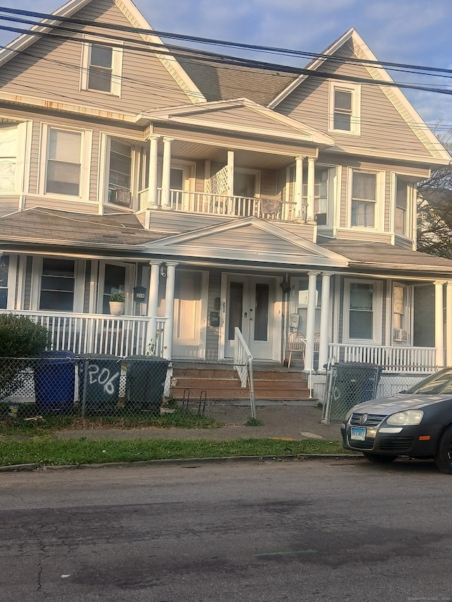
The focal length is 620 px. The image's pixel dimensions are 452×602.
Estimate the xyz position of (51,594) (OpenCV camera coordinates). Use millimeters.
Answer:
(-1150, 1932, 4105)

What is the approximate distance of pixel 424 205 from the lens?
1094 inches

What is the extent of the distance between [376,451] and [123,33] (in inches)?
511

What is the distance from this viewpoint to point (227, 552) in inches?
196

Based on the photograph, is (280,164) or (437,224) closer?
(280,164)

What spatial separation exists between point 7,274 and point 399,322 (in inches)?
435

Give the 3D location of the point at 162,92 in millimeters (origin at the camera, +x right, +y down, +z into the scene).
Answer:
(-1677, -5547, 16562)

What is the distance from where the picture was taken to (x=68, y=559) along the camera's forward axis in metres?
4.74

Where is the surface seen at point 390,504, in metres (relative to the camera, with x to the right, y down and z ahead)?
(1.77, 2.19, 6.71)

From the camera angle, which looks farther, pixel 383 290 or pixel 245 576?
pixel 383 290

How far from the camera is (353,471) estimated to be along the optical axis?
8.61 m

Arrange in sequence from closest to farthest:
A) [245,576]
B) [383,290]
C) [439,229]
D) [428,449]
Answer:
[245,576] < [428,449] < [383,290] < [439,229]

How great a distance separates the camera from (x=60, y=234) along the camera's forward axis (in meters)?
14.0

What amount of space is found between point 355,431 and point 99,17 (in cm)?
1290

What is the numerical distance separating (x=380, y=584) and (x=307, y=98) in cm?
1594

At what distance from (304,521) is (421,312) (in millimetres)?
13966

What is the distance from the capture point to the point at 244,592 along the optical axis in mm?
4203

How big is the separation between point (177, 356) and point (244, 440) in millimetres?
6339

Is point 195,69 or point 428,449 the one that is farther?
point 195,69

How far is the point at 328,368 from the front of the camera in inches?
516

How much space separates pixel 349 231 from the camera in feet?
59.7

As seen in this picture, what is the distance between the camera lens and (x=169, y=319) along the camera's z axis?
14.2 metres

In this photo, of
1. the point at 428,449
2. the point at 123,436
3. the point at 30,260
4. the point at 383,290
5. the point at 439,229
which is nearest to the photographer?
the point at 428,449
